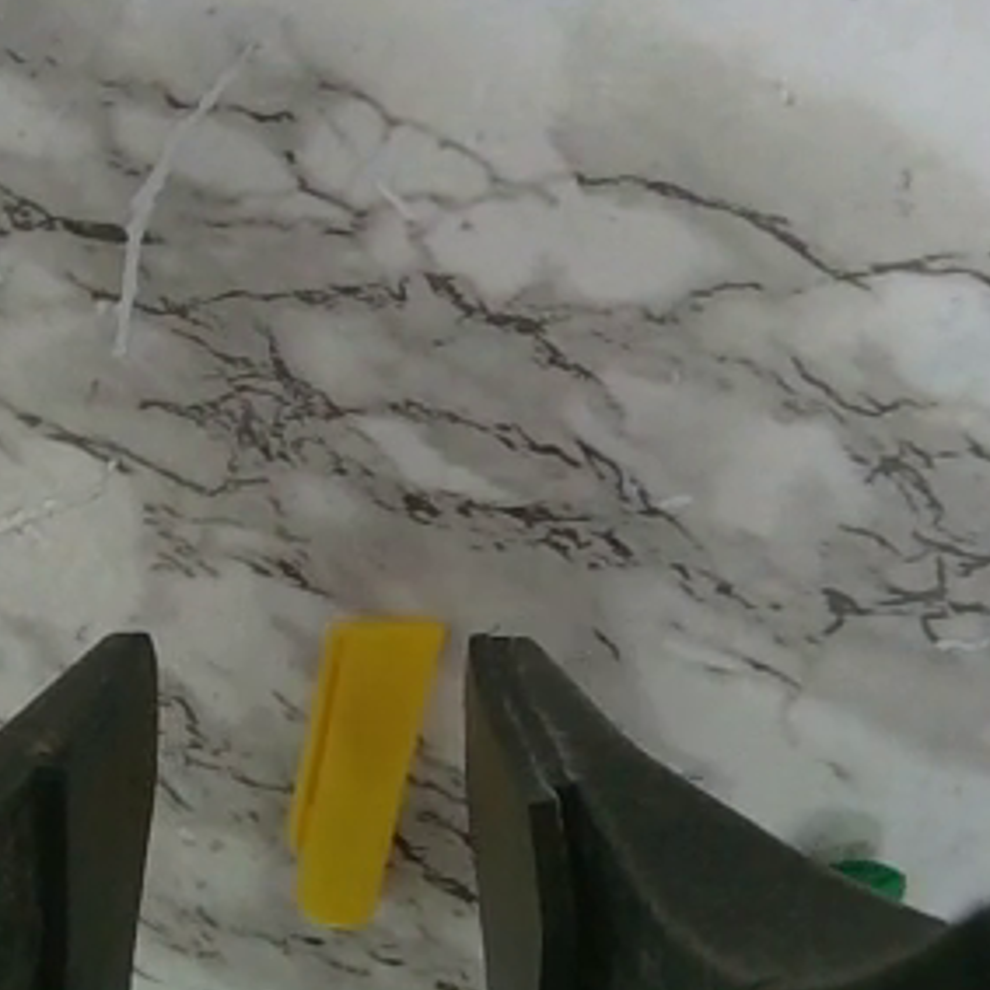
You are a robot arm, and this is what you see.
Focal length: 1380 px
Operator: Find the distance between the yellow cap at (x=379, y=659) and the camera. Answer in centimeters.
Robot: 17.6 centimeters
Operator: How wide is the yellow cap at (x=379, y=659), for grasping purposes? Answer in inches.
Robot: 0.5 inches
